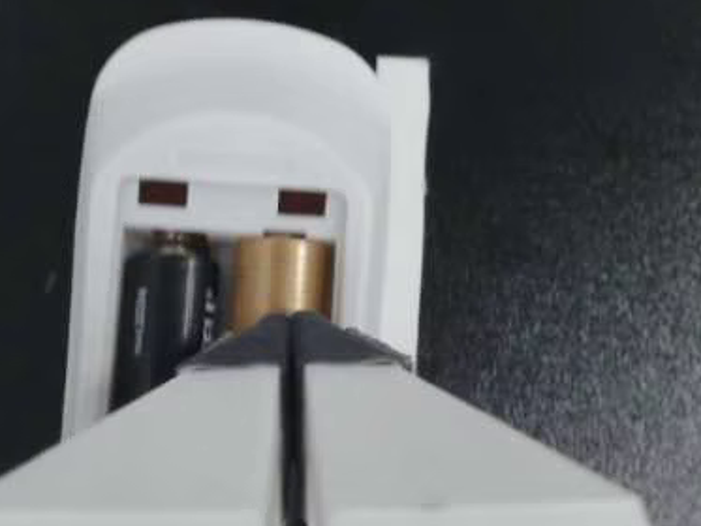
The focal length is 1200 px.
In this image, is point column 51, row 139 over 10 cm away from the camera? yes
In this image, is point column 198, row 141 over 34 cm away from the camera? no
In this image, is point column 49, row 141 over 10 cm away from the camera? yes
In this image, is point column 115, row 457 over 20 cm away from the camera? no
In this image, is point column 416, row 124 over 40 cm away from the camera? no
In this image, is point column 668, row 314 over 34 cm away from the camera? no
